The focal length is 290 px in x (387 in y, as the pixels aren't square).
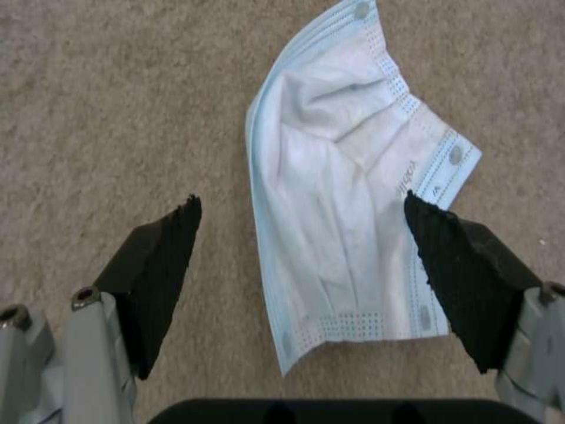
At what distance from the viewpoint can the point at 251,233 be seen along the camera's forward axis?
139mm

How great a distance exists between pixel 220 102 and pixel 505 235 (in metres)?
0.156

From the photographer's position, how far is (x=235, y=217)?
13.9 centimetres

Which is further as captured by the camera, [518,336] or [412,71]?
[412,71]

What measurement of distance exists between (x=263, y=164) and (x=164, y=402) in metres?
0.092

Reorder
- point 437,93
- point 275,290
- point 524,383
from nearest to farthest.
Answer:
point 524,383 < point 275,290 < point 437,93

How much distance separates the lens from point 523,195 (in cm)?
15.1

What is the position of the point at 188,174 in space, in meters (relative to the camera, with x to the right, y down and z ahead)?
(-0.047, -0.013, 0.140)

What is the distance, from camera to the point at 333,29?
0.479 feet

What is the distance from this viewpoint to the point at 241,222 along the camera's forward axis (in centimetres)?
13.9

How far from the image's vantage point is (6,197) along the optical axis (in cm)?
13.1

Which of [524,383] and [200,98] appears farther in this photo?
[200,98]

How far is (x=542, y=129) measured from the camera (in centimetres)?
15.6

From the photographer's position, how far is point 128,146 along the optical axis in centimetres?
13.8

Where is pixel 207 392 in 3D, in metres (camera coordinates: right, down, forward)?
(-0.035, 0.063, 0.129)

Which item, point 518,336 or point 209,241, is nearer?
point 518,336

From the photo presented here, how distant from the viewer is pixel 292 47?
139 millimetres

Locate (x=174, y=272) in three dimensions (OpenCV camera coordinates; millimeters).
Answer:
(-40, 17, 103)

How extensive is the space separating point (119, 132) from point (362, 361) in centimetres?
14.4

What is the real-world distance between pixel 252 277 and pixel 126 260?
0.203 ft

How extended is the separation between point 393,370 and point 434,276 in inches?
1.88

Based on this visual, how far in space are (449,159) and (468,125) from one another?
0.073 ft

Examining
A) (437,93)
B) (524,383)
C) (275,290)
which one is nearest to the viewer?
(524,383)
